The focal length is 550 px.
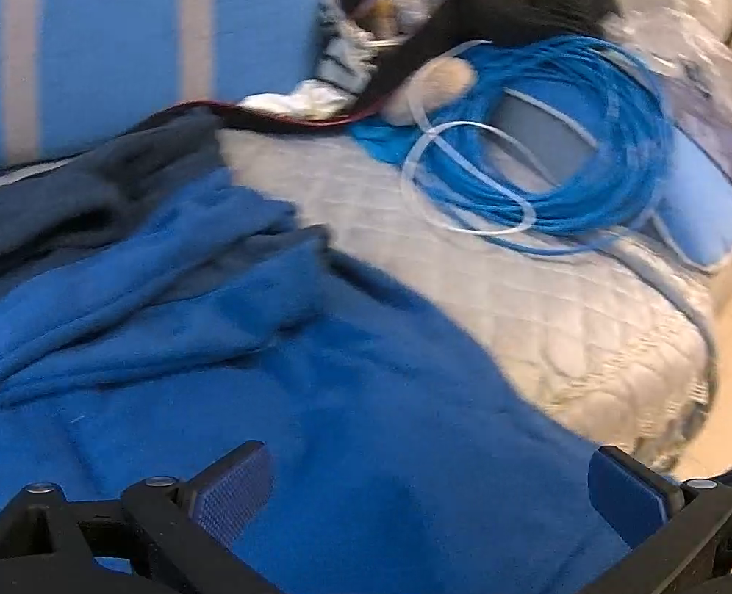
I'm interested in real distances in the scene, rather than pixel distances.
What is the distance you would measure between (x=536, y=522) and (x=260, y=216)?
0.298 meters

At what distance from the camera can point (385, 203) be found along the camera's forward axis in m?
0.549

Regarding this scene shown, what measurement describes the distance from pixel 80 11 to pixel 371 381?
0.532 m

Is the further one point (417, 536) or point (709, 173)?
point (709, 173)

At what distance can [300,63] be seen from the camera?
672 mm

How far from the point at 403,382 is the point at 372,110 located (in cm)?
48.0

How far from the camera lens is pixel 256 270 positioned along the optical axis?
0.318 metres

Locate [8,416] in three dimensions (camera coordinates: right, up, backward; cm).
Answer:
(-19.5, -6.1, -24.5)

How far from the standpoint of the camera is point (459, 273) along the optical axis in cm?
46.3

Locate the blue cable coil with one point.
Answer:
(551,153)

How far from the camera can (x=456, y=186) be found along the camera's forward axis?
0.596 metres

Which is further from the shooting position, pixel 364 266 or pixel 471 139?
pixel 471 139

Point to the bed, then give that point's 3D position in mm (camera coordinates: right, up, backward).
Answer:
[580, 315], at (187, -15, -453)

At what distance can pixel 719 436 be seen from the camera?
88.2 cm

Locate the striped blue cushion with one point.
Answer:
(95,21)

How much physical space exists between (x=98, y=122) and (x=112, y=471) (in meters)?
0.456

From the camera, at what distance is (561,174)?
614mm

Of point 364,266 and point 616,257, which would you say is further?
point 616,257

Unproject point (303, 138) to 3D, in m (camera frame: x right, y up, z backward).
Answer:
(-0.079, 0.192, -0.644)

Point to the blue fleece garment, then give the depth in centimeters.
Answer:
[154,359], 28.4 centimeters

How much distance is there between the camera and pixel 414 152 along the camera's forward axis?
0.628 metres
